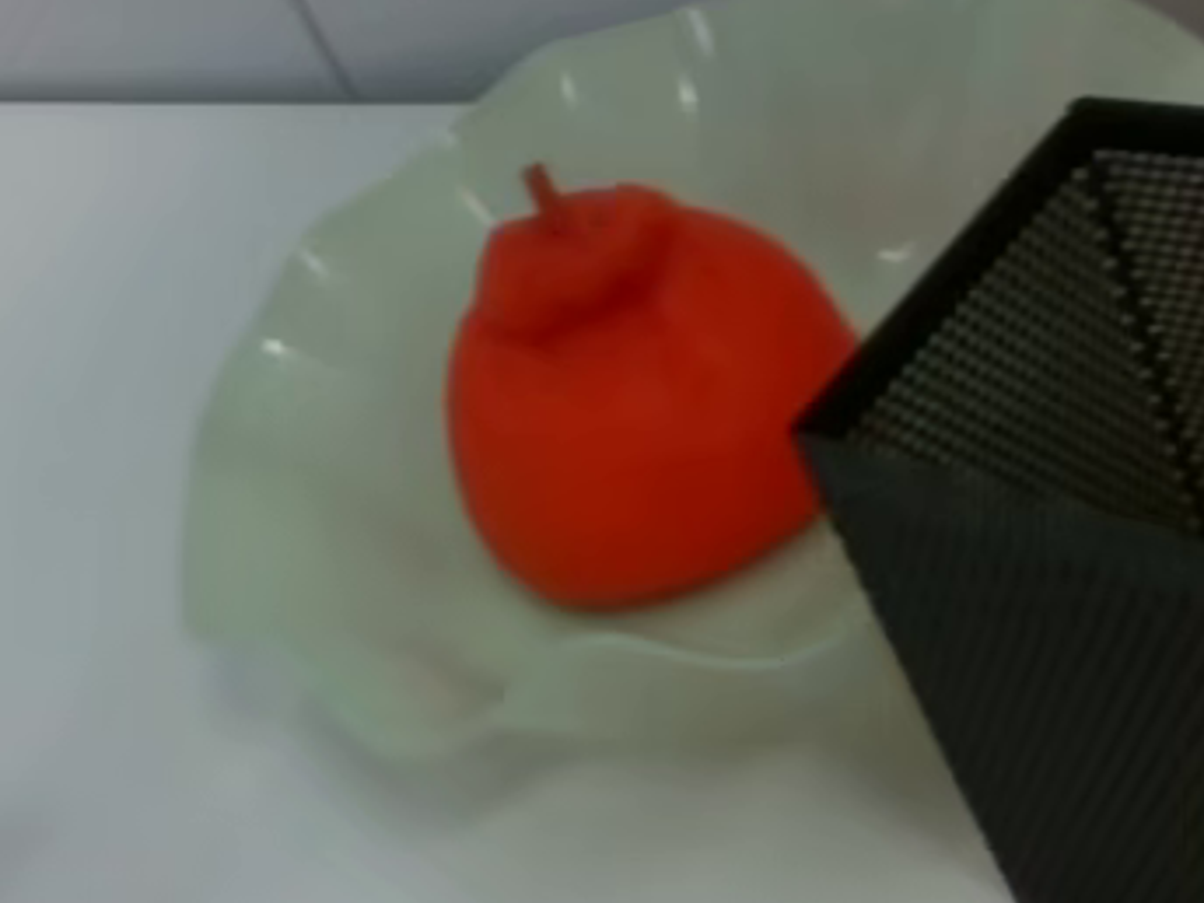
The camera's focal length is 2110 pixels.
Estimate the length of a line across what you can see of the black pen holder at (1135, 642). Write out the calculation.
True span ~ 11.8 cm
Edges: (994, 859), (1198, 109)
Apparent span = sqrt((1198 - 994)**2 + (859 - 109)**2) = 777 px
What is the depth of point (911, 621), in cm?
29.5
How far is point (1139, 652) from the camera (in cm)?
26.3
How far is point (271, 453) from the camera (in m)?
0.456
